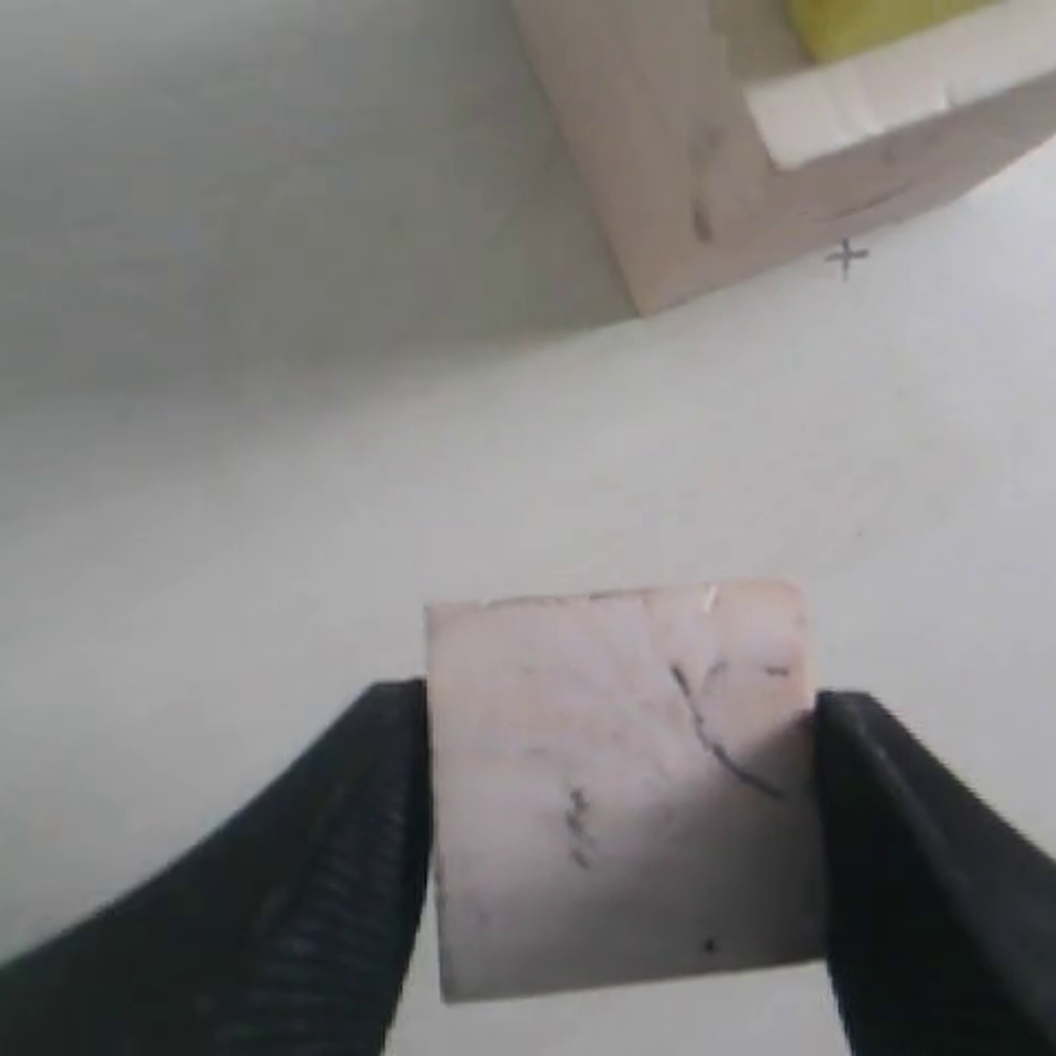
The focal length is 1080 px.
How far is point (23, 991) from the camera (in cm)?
6.3
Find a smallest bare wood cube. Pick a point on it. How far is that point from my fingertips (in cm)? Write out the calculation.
Where the fingertips would meet: pixel (635, 767), depth ≈ 12.0 cm
Smallest bare wood cube: pixel (628, 830), depth ≈ 10.7 cm
Forward = object depth - fingertip depth = 10.7 - 12.0 = -1.3 cm
Right of the fingertips ≈ -0.1 cm
Down from the fingertips ≈ 0.3 cm
Total distance = √(forward² + right² + down²) = √((-1.3)² + (-0.1)² + 0.3²) = 1.3 cm
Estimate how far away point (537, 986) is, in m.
0.10
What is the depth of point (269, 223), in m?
0.20
